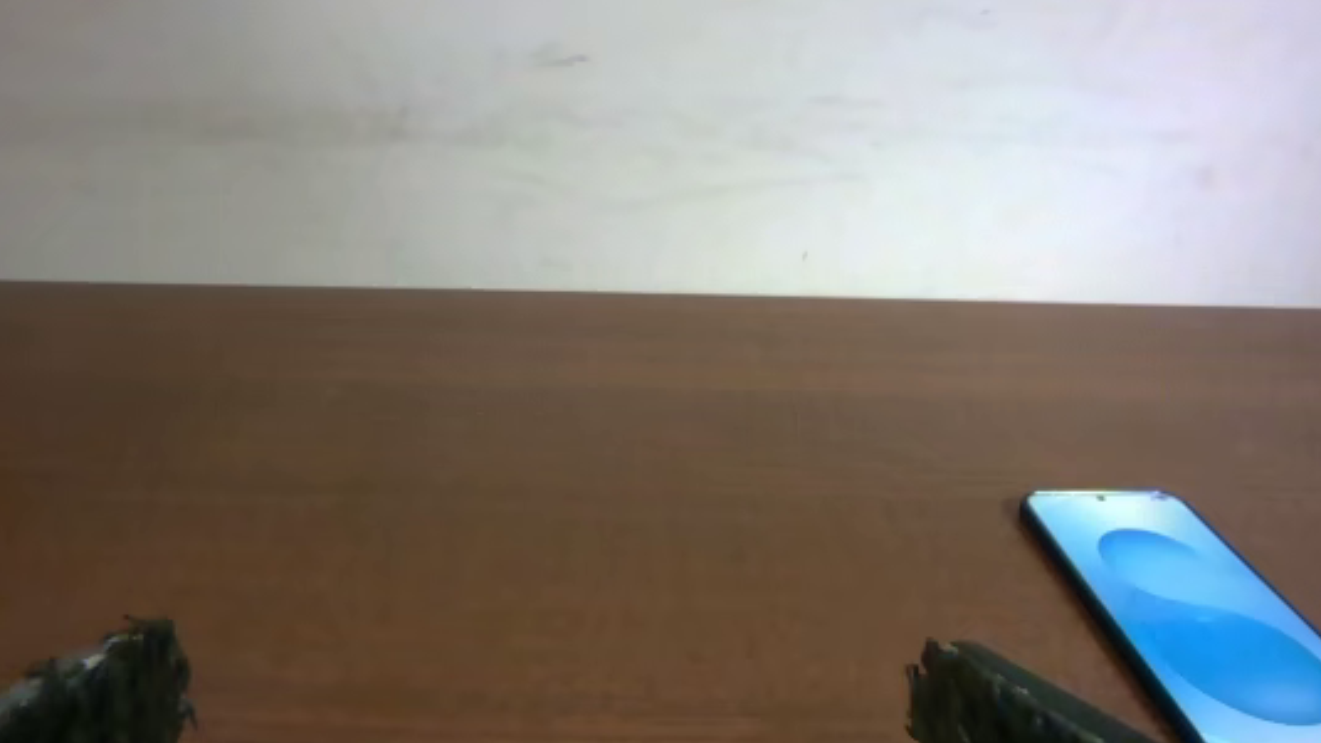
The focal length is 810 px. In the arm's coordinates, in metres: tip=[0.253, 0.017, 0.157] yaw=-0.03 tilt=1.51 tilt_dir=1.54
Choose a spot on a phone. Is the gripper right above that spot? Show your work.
Phone: pixel (1245, 677)
Going straight down, the gripper lands: below the image
Offset right in the image ≈ 0.248 m
Offset up in the image ≈ 0.138 m
Image right, in the arm's axes = (cos(yaw), sin(yaw)) = (cos(-0.03), sin(-0.03)) = (1.000, -0.030)
Image up, in the arm's axes = (-sin(yaw), cos(yaw)) = (0.030, 1.000)
Move = offset right * image right + offset up * image up = 0.248 * (1.000, -0.030) + 0.138 * (0.030, 1.000) = (0.252, 0.131) m
Target = tip + move = (0.253, 0.017) + (0.252, 0.131) = (0.505, 0.148) m
Distance to move = sqrt(0.252^2 + 0.131^2) = 0.284 m
Lined up (within 0.02 m)? 0.284 >= 0.02, so no
